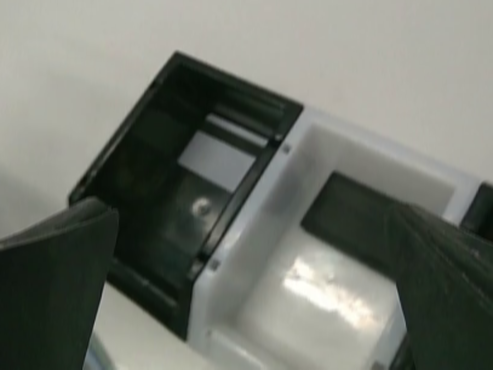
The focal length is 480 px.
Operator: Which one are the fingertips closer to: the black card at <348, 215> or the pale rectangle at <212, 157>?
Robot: The black card.
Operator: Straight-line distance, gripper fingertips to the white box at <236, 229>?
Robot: Roughly 15.4 cm.
